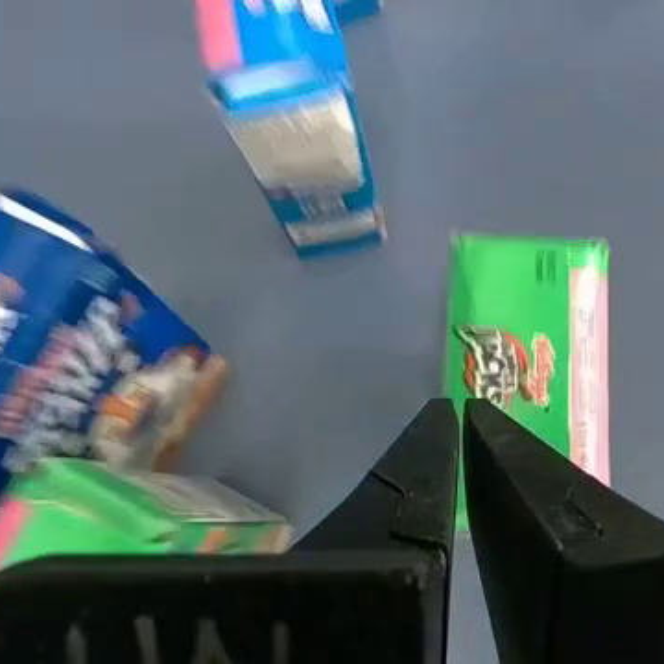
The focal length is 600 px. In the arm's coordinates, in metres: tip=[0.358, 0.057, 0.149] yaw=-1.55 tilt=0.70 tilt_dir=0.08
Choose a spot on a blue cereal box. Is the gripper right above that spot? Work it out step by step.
Blue cereal box: pixel (17, 358)
Spot straight below the gripper: (456, 493)
Gap right in the picture: about -0.109 m
Gap up in the picture: about 0.022 m
Picture right, in the arm's axes = (cos(yaw), sin(yaw)) = (cos(-1.55), sin(-1.55)) = (0.021, -1.000)
Picture up, in the arm's axes = (-sin(yaw), cos(yaw)) = (1.000, 0.021)
Move = gap right * picture right + gap up * picture up = -0.109 * (0.021, -1.000) + 0.022 * (1.000, 0.021) = (0.020, 0.109) m
Target = tip + move = (0.358, 0.057) + (0.020, 0.109) = (0.378, 0.166) m
Distance to move = sqrt(0.020^2 + 0.109^2) = 0.111 m
Lined up (within 0.02 m)? 0.111 >= 0.02, so no
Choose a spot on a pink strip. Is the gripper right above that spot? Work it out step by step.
Pink strip: pixel (4, 535)
Spot straight below the gripper: (456, 493)
Gap right in the picture: about -0.100 m
Gap up in the picture: about -0.019 m
Picture right, in the arm's axes = (cos(yaw), sin(yaw)) = (cos(-1.55), sin(-1.55)) = (0.021, -1.000)
Picture up, in the arm's axes = (-sin(yaw), cos(yaw)) = (1.000, 0.021)
Move = gap right * picture right + gap up * picture up = -0.100 * (0.021, -1.000) + (-0.019) * (1.000, 0.021) = (-0.021, 0.100) m
Target = tip + move = (0.358, 0.057) + (-0.021, 0.100) = (0.337, 0.157) m
Distance to move = sqrt((-0.021)^2 + 0.100^2) = 0.102 m
Lined up (within 0.02 m)? 0.102 >= 0.02, so no
